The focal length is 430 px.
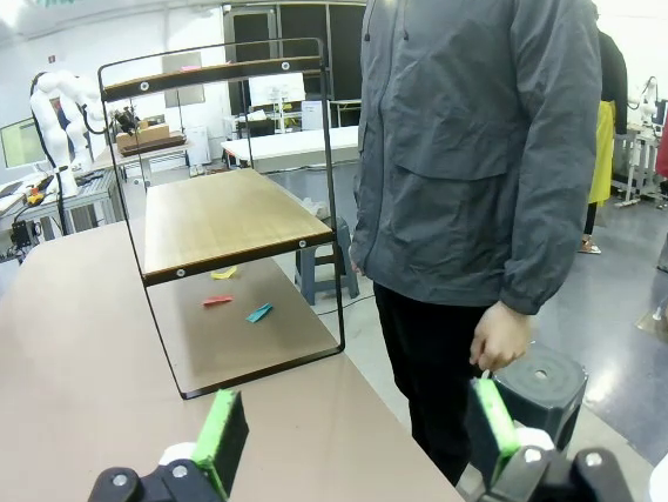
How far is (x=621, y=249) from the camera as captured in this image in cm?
260.2

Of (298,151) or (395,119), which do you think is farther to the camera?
(298,151)

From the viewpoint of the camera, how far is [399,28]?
0.571 meters

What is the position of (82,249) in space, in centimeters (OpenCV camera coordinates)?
(-61.9, -1.0, 91.6)

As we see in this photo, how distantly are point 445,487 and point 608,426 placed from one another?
4.482 ft

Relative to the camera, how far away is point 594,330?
1780mm

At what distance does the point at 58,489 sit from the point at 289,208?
42.6 cm

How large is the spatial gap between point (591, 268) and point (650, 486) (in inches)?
98.83

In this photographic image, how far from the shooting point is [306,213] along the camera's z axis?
1.677 feet

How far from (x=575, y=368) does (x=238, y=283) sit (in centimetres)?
97.3

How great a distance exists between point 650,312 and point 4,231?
3.696m

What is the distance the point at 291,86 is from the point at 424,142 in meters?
5.293

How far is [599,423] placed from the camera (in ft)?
4.123

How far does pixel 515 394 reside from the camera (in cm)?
98.7

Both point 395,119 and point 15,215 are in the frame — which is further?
point 15,215

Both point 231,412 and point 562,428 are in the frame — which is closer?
point 231,412

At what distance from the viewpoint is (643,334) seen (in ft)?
5.537

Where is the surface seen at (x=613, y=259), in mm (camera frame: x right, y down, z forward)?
(1917, 32, 2463)

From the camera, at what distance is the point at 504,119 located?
51.8 cm

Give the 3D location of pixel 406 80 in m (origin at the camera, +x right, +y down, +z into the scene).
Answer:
(0.103, -0.245, 0.567)

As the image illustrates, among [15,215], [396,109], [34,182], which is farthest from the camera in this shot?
[34,182]

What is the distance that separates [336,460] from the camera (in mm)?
363

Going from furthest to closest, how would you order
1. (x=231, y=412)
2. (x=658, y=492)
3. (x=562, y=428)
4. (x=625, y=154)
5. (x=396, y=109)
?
(x=625, y=154) → (x=562, y=428) → (x=396, y=109) → (x=658, y=492) → (x=231, y=412)
